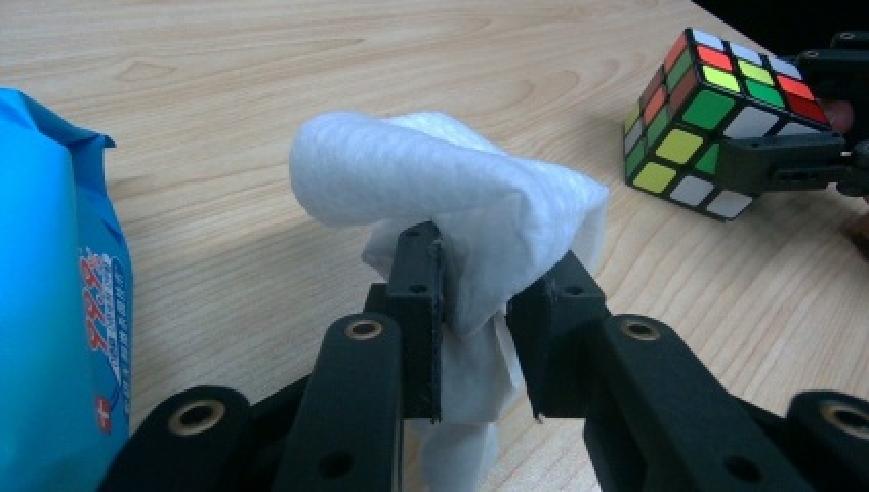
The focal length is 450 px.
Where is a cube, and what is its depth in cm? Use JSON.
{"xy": [720, 113], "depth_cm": 17.8}
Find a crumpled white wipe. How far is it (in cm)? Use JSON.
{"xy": [441, 173], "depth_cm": 8.6}
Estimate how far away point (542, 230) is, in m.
0.078
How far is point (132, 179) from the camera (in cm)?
14.2
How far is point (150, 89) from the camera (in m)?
0.168
